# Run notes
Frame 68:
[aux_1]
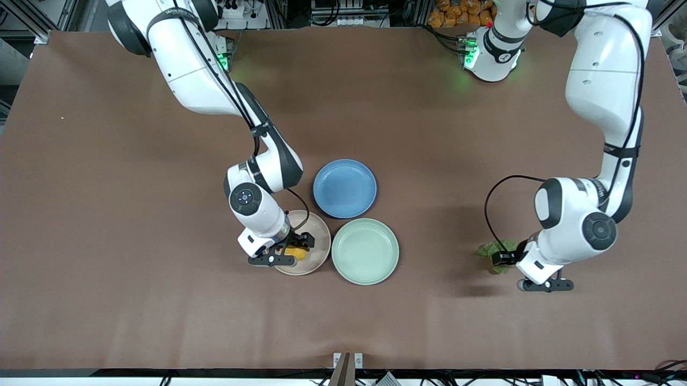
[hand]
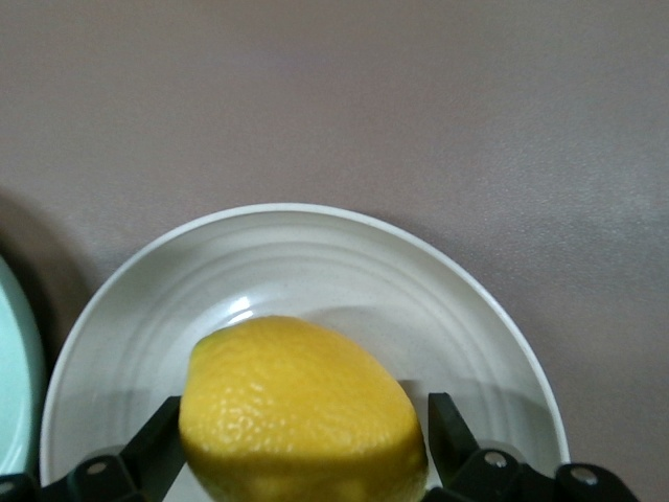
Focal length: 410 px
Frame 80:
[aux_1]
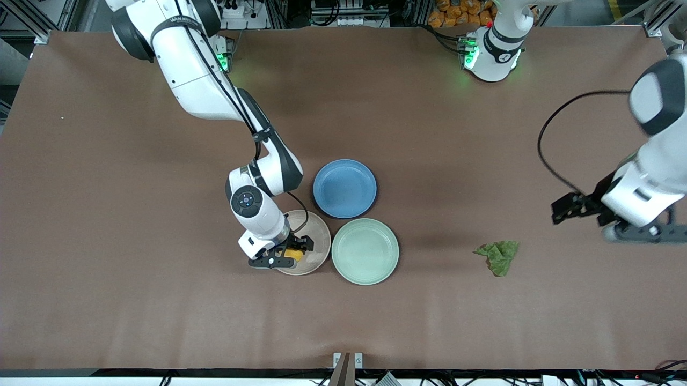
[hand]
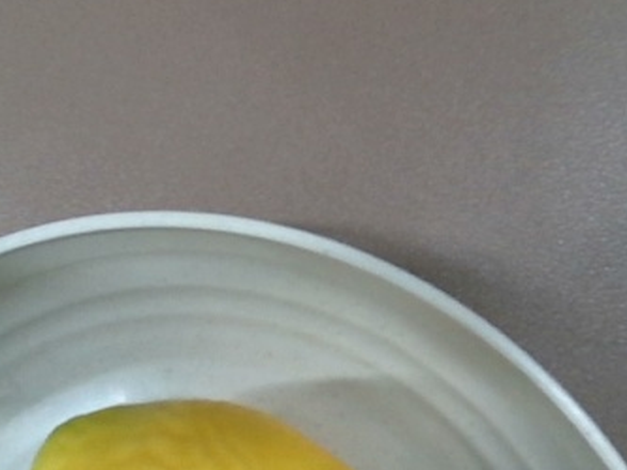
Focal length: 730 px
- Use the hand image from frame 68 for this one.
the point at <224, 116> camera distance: 7.2 in
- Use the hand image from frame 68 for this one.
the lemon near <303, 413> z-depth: 4.5 in
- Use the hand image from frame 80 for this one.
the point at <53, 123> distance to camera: 6.5 in
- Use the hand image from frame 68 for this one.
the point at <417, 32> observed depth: 6.7 in
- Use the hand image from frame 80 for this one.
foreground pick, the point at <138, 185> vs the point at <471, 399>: the point at <471, 399>
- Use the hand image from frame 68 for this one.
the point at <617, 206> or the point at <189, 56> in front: the point at <617, 206>
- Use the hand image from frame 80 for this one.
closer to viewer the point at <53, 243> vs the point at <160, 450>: the point at <160, 450>
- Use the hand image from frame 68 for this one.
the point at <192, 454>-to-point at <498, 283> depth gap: 1.8 in
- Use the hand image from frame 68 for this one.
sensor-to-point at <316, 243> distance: 6.2 in
